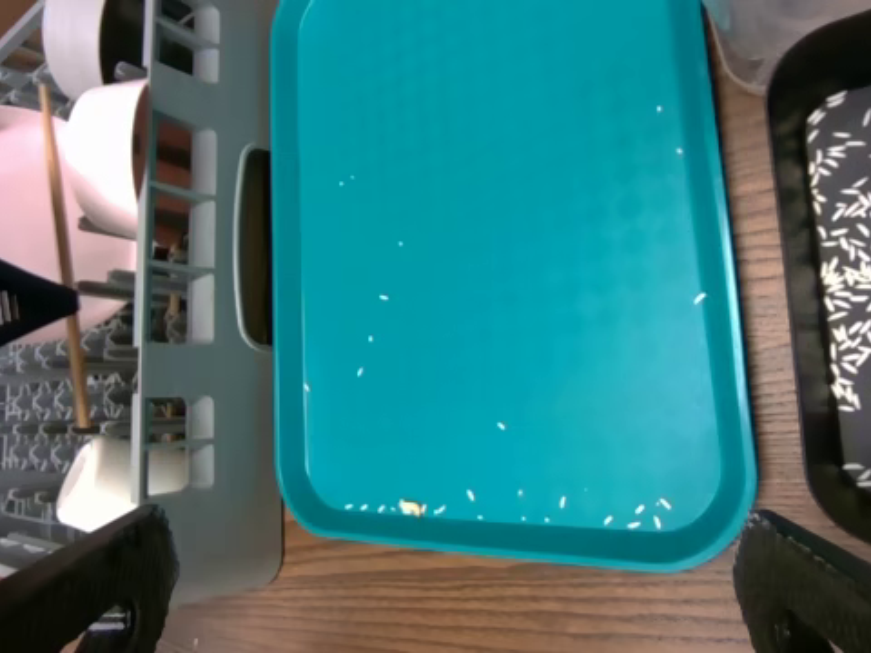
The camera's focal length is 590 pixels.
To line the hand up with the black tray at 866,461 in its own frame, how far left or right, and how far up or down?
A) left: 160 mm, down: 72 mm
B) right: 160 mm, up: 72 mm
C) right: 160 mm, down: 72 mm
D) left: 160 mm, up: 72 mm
C)
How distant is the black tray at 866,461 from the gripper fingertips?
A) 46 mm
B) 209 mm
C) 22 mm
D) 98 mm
B)
